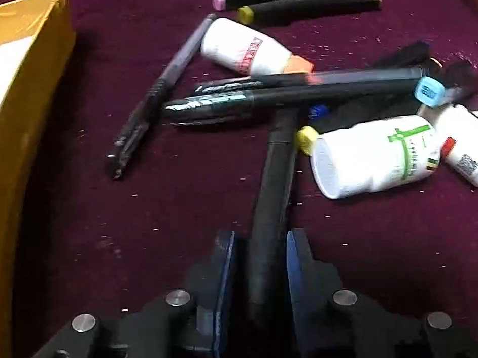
Question: What's the grasp width for the black marker? Answer in a sentence.
Answer: Measured across, the black marker comes to 0.014 m.

Question: Tell me how far into the scene the black marker sits, measured from the camera. Answer in a sentence.
Answer: The black marker sits 0.134 m from the camera.

Question: Give me the range from the camera to the white bottle. Answer in a sentence.
Answer: As far as I can tell, the white bottle is 0.129 m from the camera.

